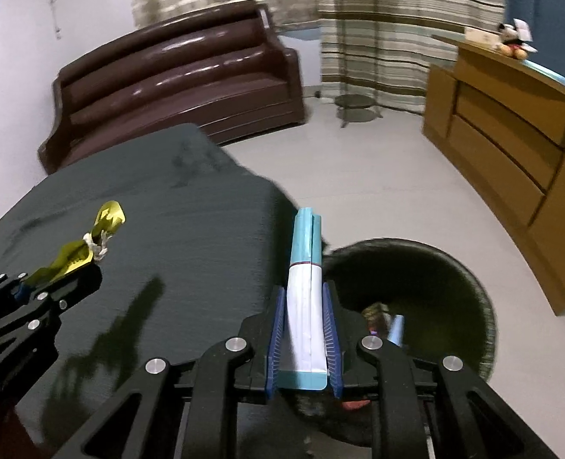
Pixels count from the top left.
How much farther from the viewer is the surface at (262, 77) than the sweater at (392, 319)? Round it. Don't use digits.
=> not in this picture
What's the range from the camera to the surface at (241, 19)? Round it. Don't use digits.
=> one hundred fifty-six centimetres
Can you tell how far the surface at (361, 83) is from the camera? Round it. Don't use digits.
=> one hundred sixty-seven centimetres
